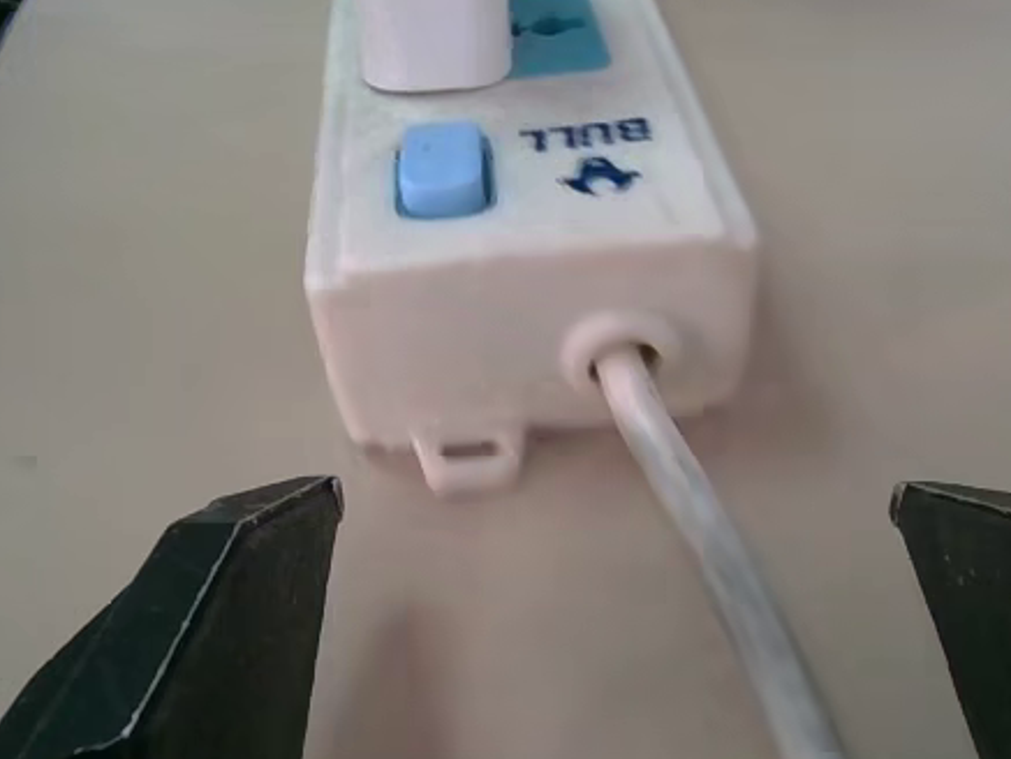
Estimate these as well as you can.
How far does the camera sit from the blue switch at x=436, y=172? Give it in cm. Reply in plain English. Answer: The distance from the camera to the blue switch at x=436, y=172 is 11.7 cm.
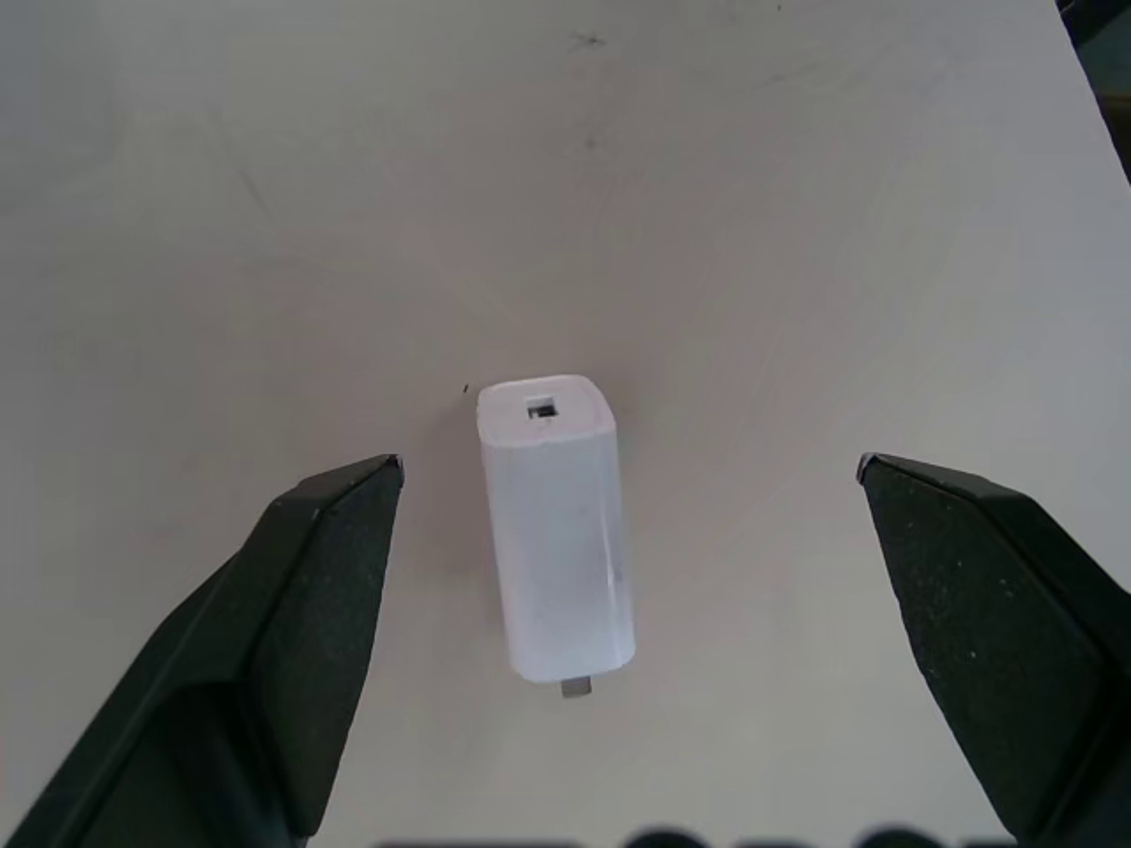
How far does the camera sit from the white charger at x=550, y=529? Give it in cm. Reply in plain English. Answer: The distance from the camera to the white charger at x=550, y=529 is 11.5 cm.
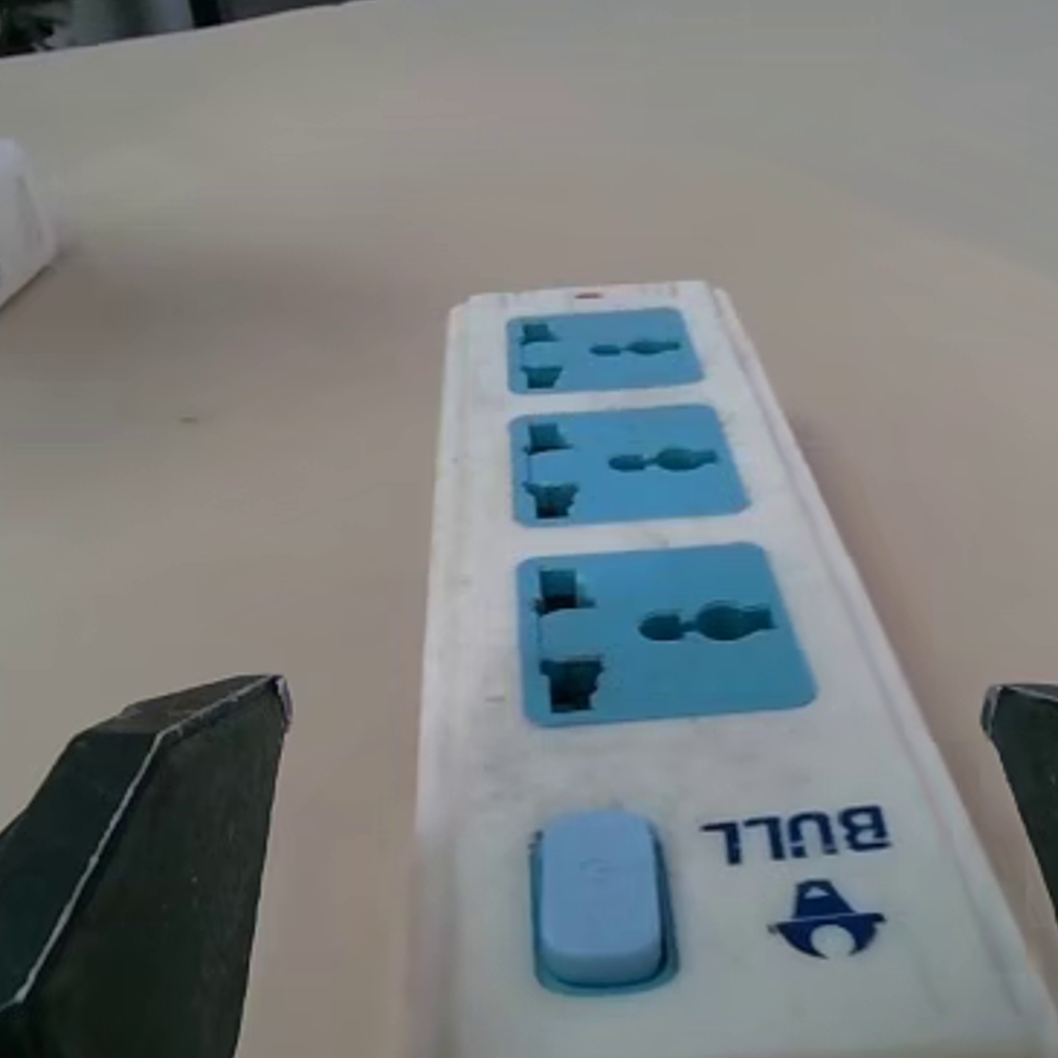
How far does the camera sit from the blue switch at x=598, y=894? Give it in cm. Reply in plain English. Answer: The distance from the camera to the blue switch at x=598, y=894 is 10.4 cm.
